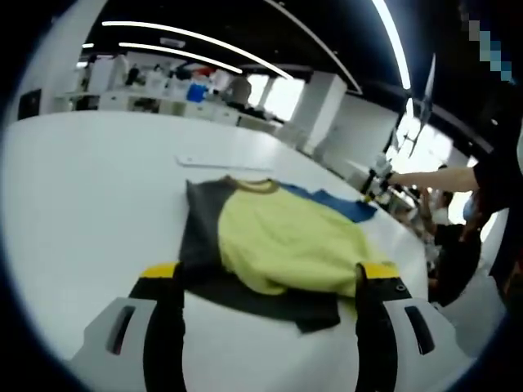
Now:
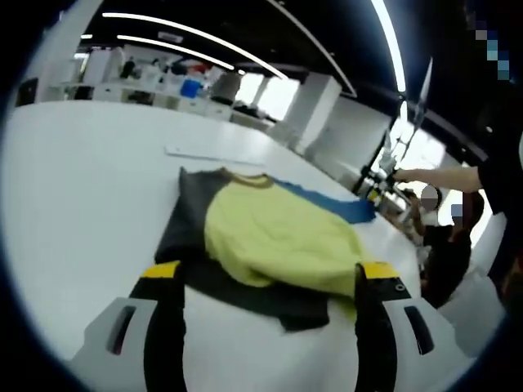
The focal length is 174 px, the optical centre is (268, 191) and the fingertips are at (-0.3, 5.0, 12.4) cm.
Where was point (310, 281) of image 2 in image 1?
[320, 285]
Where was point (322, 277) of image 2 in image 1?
[332, 280]
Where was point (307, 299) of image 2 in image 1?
[318, 302]
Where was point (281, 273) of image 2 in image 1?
[291, 278]
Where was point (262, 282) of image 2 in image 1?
[277, 290]
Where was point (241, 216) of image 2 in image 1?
[251, 226]
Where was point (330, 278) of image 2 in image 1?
[340, 280]
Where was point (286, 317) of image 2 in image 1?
[301, 320]
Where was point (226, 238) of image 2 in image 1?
[241, 250]
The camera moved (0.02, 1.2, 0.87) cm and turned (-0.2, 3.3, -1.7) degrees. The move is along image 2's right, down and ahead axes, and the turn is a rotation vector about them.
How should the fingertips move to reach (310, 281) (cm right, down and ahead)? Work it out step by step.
Match in image 1: (320, 285)
Lens distortion: too large to triangulate
Estimated depth ≈ 15.2 cm
Right of the camera ≈ 4.1 cm
Down from the camera ≈ 8.9 cm
Offset = (right, down, depth) - fingertips = (4.1, 8.9, 15.2) - (-0.3, 5.0, 12.4) = (4.4, 3.9, 2.8) cm
Between the fingers? no
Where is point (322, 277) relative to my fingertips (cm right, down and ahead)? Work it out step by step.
Match in image 1: (332, 280)
Lens distortion: too large to triangulate
Estimated depth ≈ 15.2 cm
Right of the camera ≈ 5.4 cm
Down from the camera ≈ 8.5 cm
Offset = (right, down, depth) - fingertips = (5.4, 8.5, 15.2) - (-0.3, 5.0, 12.4) = (5.7, 3.5, 2.8) cm
Between the fingers? no
